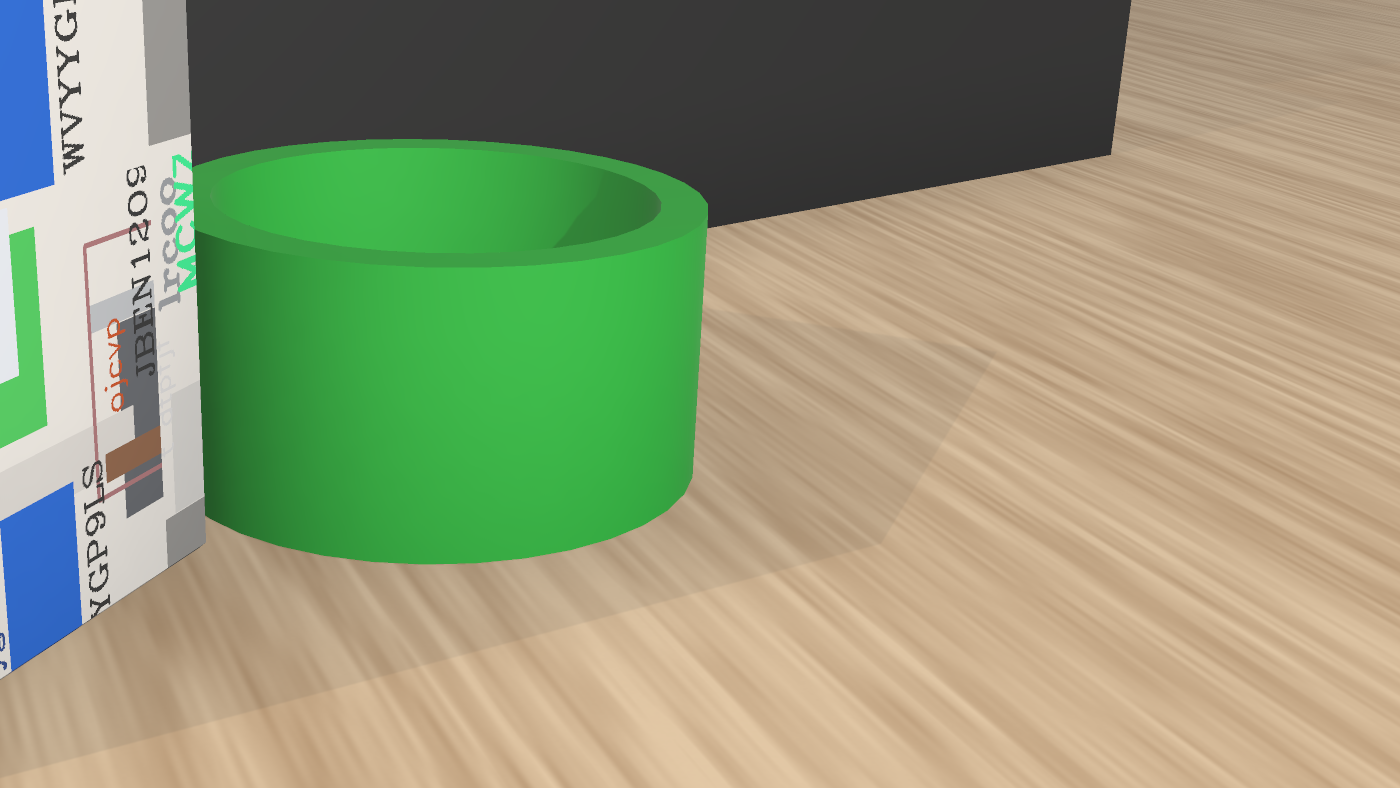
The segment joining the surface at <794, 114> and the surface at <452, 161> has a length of 179 mm.
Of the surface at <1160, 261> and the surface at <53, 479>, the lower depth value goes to the surface at <53, 479>.
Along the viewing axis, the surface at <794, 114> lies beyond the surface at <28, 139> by 277 mm.
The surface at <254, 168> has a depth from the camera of 323 mm.
